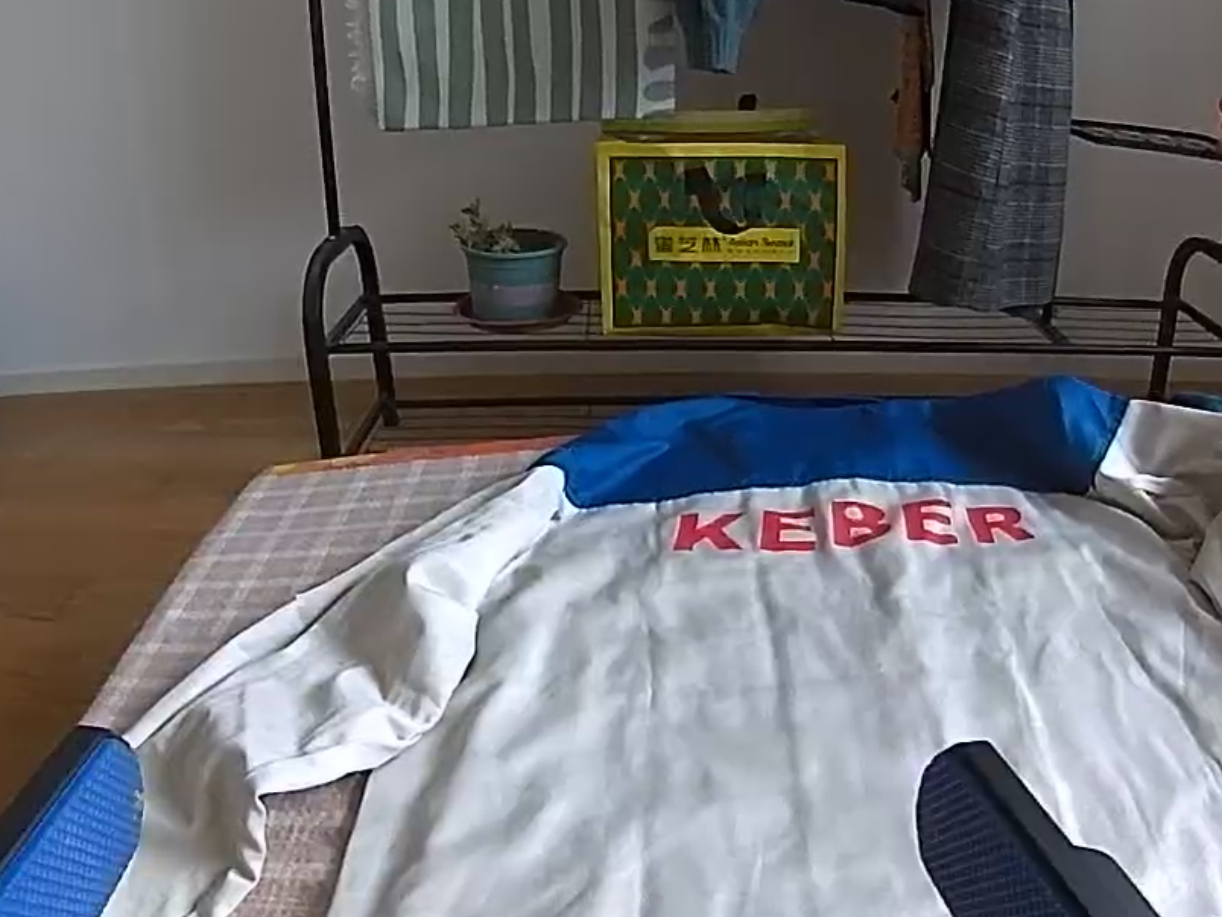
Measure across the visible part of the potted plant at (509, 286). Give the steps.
Physical size: about 14.7 cm
Endpoints: (509, 224), (509, 324)
Size in the image = 324 - 224 = 100 px
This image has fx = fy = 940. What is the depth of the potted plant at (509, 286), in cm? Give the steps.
Depth = focal length * physical size / size in the image = 940 * 14.7 / 100 = 138.2 cm
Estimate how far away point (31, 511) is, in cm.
146.8
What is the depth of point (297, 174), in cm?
168.5
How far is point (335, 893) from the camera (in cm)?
42.2
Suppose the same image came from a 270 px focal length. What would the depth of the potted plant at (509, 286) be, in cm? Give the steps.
Depth = focal length * physical size / size in the image = 270 * 14.7 / 100 = 39.7 cm
